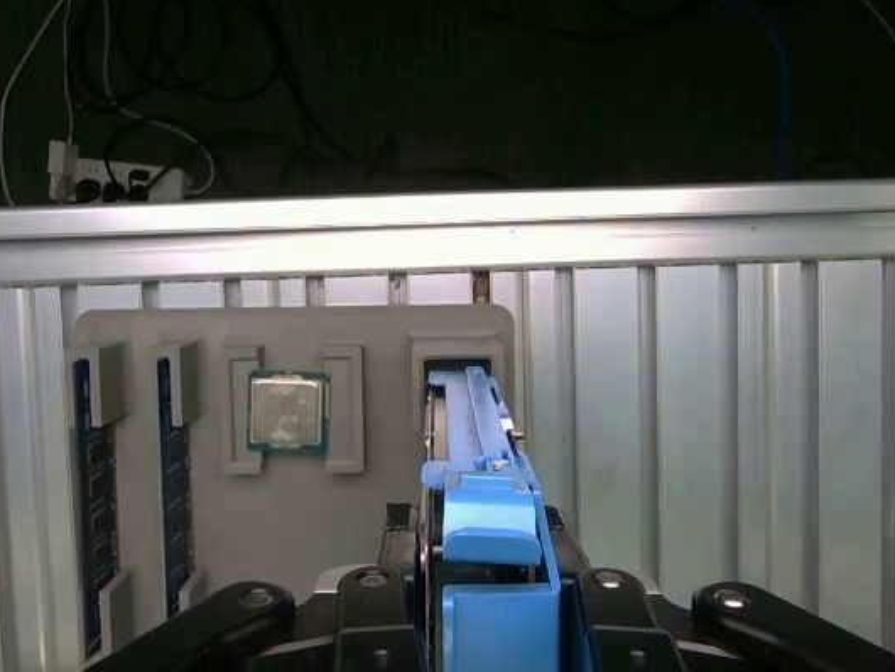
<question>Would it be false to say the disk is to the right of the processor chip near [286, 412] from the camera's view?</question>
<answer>no</answer>
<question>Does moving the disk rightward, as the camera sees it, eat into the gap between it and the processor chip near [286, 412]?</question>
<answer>no</answer>
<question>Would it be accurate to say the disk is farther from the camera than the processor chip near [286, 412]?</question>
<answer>no</answer>
